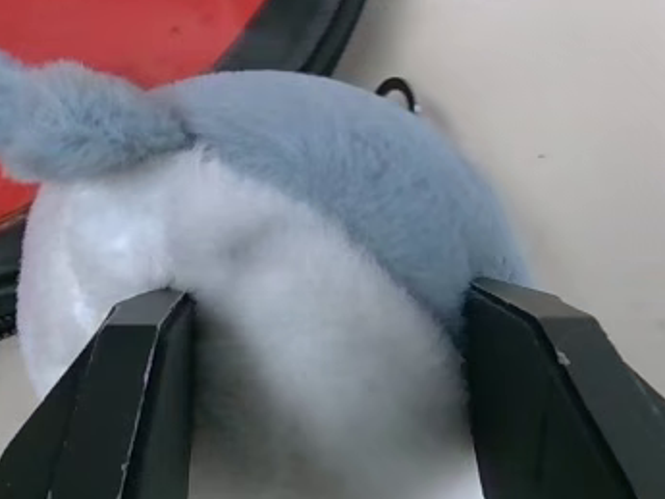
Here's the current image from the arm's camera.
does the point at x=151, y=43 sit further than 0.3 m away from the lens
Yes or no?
no
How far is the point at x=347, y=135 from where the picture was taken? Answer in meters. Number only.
0.093
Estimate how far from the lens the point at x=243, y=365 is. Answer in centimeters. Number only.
8.6
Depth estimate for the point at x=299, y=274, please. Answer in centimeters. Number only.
8.4
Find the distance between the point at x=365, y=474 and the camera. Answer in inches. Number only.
3.6
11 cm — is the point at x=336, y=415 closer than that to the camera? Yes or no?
yes
